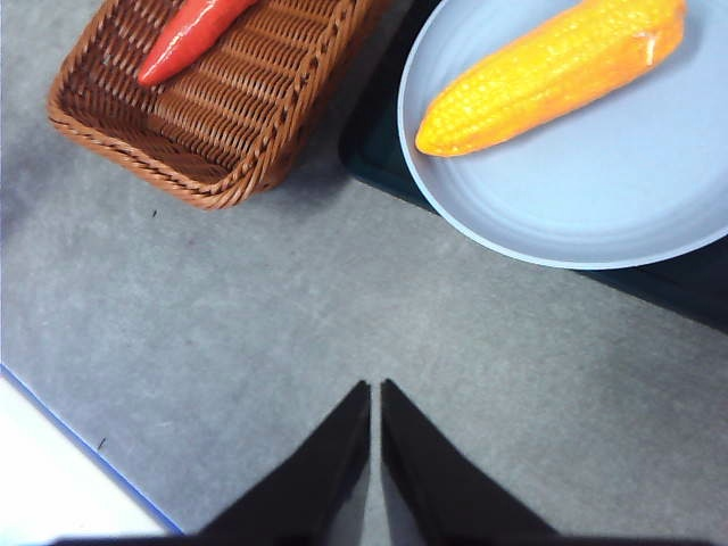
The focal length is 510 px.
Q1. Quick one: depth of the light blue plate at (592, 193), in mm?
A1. 260 millimeters.

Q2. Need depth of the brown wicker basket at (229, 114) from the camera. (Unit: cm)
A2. 34.6 centimeters.

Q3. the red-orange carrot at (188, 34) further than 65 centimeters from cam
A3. No.

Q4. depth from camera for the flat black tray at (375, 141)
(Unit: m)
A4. 0.314 meters.

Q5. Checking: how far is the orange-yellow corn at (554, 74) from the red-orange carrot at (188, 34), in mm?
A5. 244 millimeters.

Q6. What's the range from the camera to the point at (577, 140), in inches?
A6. 10.6 inches.

